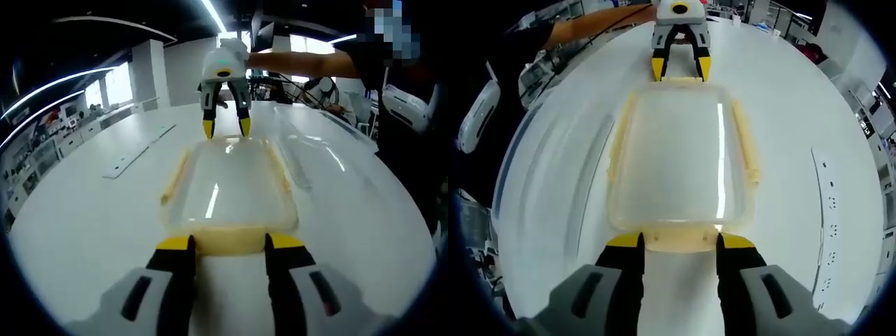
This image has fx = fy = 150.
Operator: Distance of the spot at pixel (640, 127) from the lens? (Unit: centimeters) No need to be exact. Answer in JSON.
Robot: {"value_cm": 17}
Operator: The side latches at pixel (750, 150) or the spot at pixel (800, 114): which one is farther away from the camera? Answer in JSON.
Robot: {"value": "spot at pixel (800, 114)"}
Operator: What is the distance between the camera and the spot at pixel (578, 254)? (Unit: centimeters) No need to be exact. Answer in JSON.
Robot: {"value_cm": 11}
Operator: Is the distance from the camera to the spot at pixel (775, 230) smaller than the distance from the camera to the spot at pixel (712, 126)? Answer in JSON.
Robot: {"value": true}
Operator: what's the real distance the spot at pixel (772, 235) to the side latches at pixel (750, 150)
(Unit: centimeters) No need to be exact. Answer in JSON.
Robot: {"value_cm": 10}
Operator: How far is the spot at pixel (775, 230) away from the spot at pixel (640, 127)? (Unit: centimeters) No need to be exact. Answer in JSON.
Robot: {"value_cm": 20}
